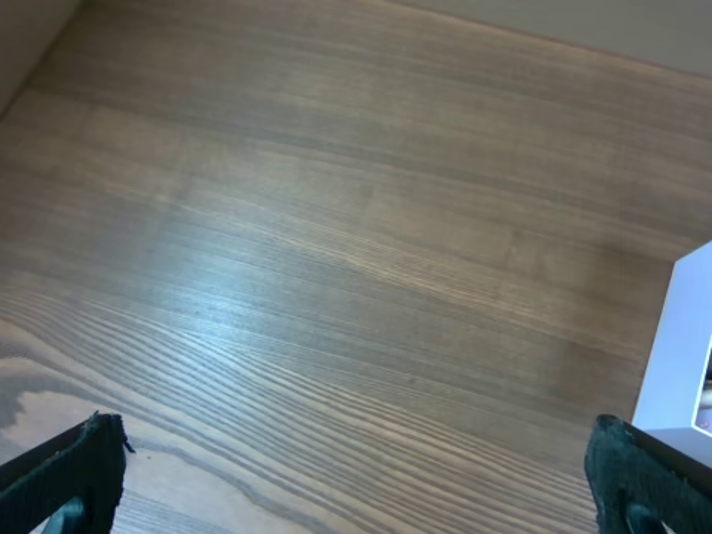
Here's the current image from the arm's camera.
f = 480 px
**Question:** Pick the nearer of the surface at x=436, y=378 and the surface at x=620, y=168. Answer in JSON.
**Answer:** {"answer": "surface at x=436, y=378"}

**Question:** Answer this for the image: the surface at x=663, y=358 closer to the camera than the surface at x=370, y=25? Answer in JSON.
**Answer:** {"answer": true}

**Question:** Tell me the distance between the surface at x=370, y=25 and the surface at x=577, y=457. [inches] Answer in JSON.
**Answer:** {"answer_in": 22.3}

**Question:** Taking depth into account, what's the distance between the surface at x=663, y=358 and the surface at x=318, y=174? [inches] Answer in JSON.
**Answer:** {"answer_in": 15.7}

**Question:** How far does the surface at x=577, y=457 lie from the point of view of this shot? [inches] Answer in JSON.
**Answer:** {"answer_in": 17.4}

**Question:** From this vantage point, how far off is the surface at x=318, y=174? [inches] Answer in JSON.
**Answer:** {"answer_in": 21.9}

